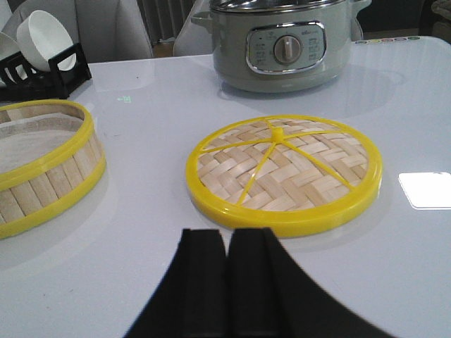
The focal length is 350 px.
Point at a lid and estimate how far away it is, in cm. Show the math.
Position in the image: (282, 172)
Edges: (186, 176), (382, 176)
Size in the image = 382 − 186 = 196 px
Actual size ≈ 20.8 cm
Depth = focal length × actual size ÷ size in the image = 350 × 20.8 ÷ 196 = 37.1 cm
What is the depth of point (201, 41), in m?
0.92
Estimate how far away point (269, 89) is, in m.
0.57
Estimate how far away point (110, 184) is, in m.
0.43
